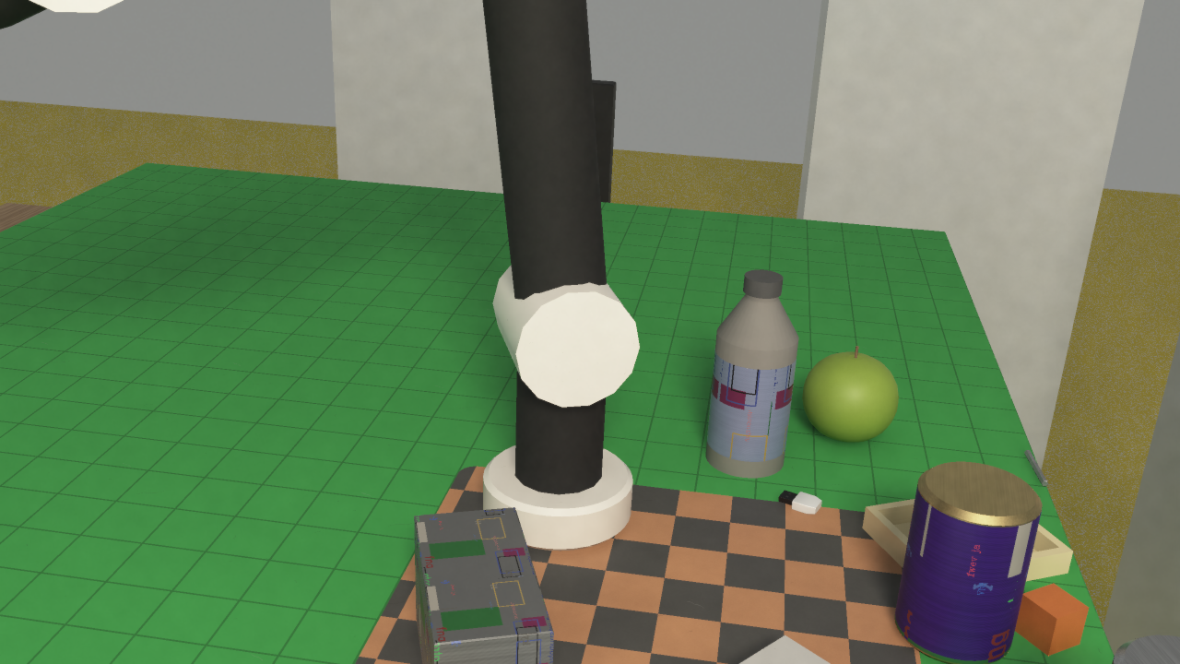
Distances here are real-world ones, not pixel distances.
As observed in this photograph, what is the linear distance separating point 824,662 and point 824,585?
0.123 meters

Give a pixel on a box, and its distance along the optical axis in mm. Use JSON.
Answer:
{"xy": [478, 591], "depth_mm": 646}

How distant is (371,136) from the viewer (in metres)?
3.210

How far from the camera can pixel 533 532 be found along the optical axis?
0.818 metres

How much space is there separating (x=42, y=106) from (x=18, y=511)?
17.791 ft

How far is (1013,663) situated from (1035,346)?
1.743 meters

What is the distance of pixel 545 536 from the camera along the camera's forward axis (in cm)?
81.7

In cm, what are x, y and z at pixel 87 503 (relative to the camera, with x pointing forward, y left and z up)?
(85.8, 37.4, -12.8)

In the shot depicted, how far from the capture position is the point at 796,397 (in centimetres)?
107.6

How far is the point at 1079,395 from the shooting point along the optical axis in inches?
119.52

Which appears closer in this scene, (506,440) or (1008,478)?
(1008,478)

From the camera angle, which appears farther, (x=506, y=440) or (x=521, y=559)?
(x=506, y=440)

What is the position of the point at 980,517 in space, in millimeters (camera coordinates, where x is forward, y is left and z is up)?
(684, -231, -110)

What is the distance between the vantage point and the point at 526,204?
2.453ft

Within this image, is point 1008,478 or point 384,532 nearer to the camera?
point 1008,478

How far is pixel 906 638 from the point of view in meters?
0.740

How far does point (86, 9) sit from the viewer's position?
22.05 inches

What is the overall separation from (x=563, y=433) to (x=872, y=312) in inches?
23.18

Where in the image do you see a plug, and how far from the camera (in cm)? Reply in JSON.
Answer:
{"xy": [801, 502], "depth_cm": 88.8}
